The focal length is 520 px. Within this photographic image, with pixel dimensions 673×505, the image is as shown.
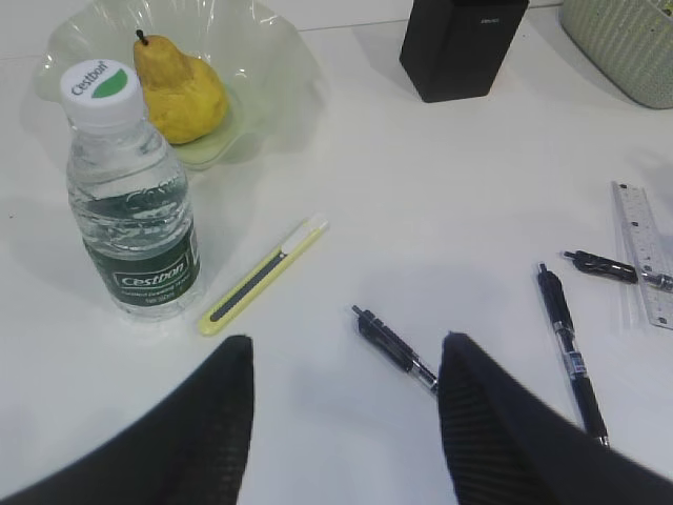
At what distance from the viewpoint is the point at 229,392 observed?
96mm

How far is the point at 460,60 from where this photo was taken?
0.48 meters

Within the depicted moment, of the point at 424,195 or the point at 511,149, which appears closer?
the point at 424,195

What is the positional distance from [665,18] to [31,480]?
620 mm

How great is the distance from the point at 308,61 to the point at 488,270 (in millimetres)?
232

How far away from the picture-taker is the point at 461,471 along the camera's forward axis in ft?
0.34

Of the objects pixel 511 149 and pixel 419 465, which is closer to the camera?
pixel 419 465

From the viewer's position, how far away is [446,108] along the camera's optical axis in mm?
518

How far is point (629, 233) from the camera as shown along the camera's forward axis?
1.458 feet

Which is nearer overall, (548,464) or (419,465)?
(548,464)

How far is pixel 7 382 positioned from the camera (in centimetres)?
31.9

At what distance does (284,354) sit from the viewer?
0.35 meters

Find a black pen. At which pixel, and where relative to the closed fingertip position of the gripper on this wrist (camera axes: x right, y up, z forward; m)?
[395, 347], offset (0.037, -0.045, 0.232)

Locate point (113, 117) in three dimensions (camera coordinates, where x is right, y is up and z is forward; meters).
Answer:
(-0.096, 0.050, 0.222)

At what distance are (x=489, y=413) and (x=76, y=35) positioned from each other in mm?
470

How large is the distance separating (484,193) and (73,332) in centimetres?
33.9

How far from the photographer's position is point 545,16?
641 mm

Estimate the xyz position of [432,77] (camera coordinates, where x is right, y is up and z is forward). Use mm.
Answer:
(90, 151, 494)
